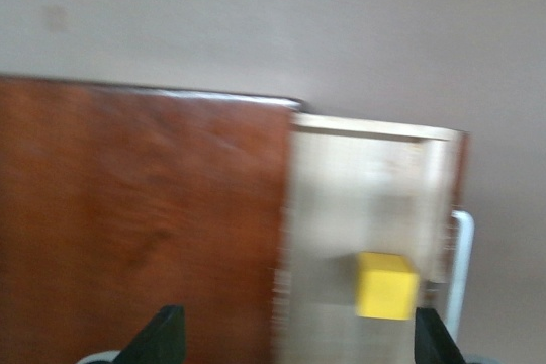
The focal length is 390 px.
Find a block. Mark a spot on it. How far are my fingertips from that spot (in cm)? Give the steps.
Where the fingertips would meet: pixel (301, 316), depth ~ 16.4 cm
Block: pixel (388, 280), depth ~ 37.4 cm
Ahead = object depth - fingertip depth = 37.4 - 16.4 = 21.0 cm
Right of the fingertips ~ 7.0 cm
Down from the fingertips ~ 4.5 cm
Total distance = sqrt(ahead**2 + right**2 + down**2) = sqrt(21.0**2 + 7.0**2 + 4.5**2) = 22.6 cm
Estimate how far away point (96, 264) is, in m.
0.318
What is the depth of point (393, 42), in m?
0.499
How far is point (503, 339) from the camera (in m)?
0.569
